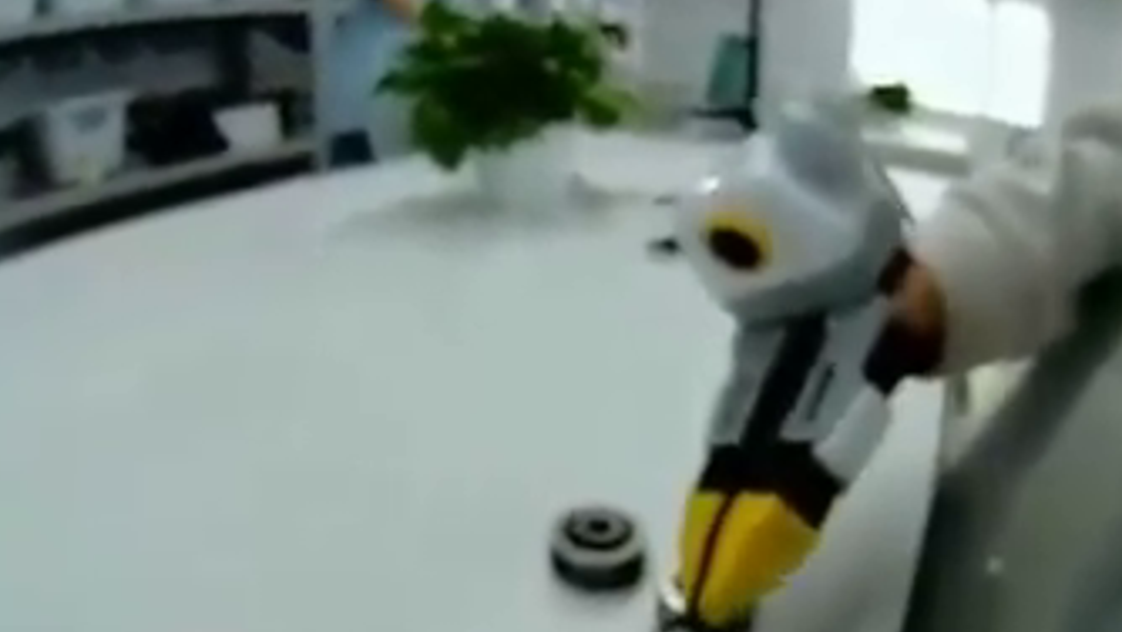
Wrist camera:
Input: The wheel: how wide? (Unit: m)
Output: about 0.040 metres
